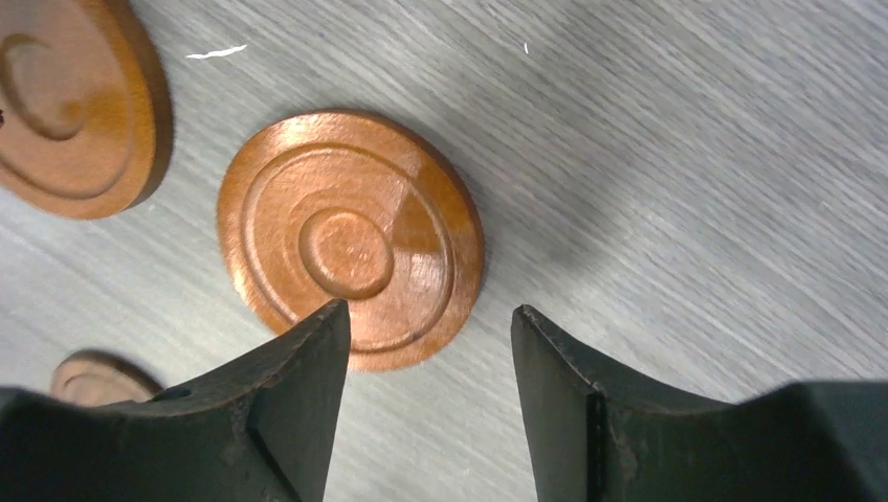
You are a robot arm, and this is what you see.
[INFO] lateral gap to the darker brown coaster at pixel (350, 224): 31 mm to the left
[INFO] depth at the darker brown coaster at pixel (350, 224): 176 mm
